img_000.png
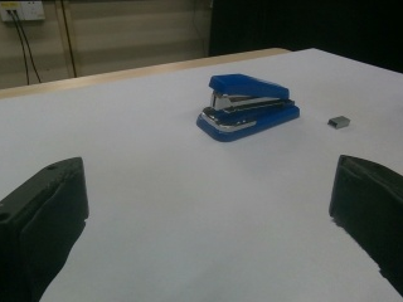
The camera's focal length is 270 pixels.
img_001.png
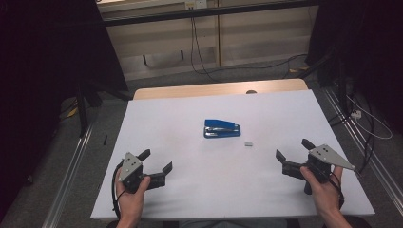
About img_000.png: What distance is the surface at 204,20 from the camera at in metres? 1.778 m
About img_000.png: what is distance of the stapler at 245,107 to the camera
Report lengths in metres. 0.317 m
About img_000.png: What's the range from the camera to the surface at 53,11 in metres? 1.219 m
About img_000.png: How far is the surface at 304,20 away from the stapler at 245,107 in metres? 0.974 m
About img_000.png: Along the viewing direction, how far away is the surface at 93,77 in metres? 0.488 m
